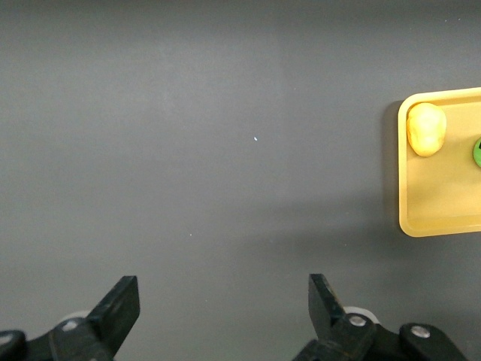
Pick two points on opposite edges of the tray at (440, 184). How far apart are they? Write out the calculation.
Actual span ≈ 26.0 cm
Edges: (439, 92), (439, 234)
Span in pixels = 234 − 92 = 142 px
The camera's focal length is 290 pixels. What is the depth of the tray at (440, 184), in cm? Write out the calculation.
Depth = focal length × actual span ÷ span in pixels = 290 × 26.0 ÷ 142 = 53.1 cm
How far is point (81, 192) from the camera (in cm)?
56.4
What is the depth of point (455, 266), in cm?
58.5
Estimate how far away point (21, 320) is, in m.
0.609
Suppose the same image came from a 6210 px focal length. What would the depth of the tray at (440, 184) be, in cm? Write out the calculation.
Depth = focal length × actual span ÷ span in pixels = 6210 × 26.0 ÷ 142 = 1137.0 cm
